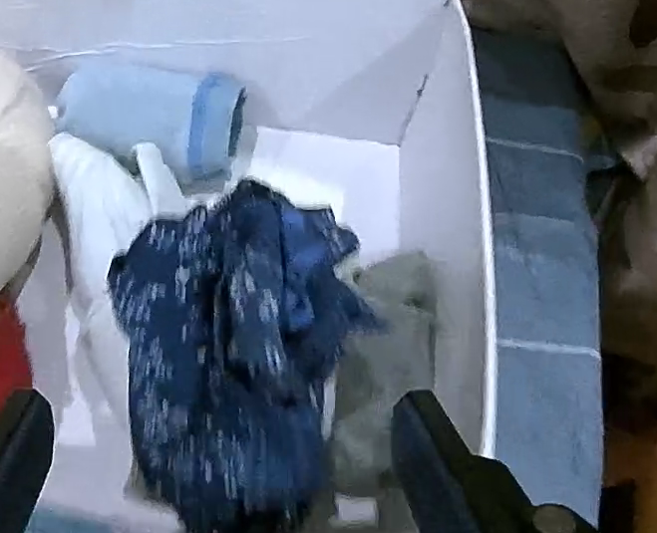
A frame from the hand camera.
Question: The white box seen at (474, 201) nearer to the lens than the navy patterned underwear seen at (233, 350)? Yes or no?
Answer: no

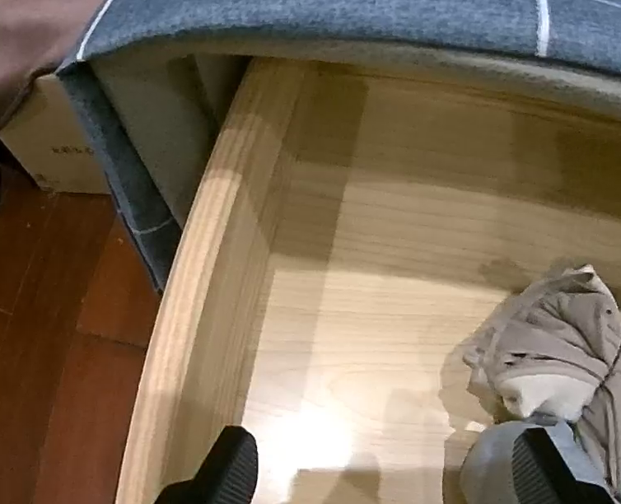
Question: The pale wooden drawer seen at (260, 192) nearer to the lens than the blue checked cover seen at (359, 2)? Yes or no?
Answer: no

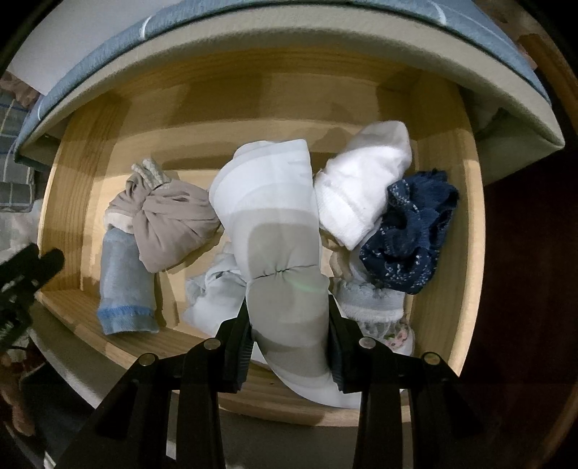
Question: The pale grey-and-white rolled underwear seen at (278, 223) nearer to the lens than the spot at pixel (272, 375)? Yes or no?
Answer: yes

